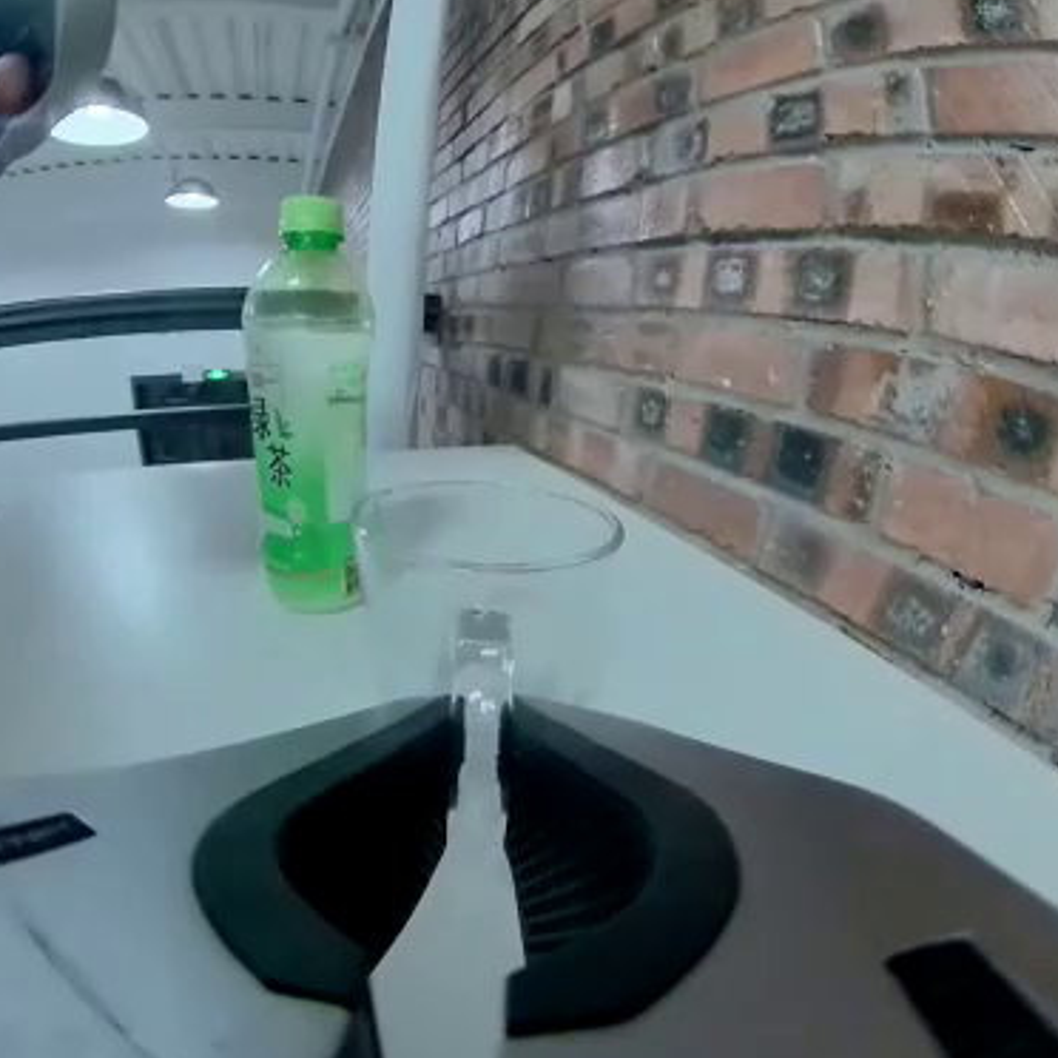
the bottle, width
Answer in cm. Round it. Don't use digits.
six centimetres
